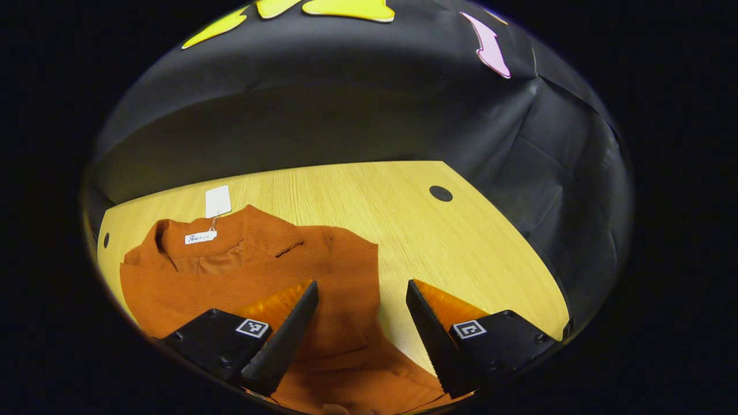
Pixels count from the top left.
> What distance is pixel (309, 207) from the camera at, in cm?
30.0 cm.
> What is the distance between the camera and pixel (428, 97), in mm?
267 mm.
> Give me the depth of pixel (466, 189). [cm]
41.6 cm.
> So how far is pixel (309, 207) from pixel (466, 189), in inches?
14.6 in.
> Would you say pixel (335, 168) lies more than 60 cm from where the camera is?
No.
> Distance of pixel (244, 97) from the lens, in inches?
6.5 in.
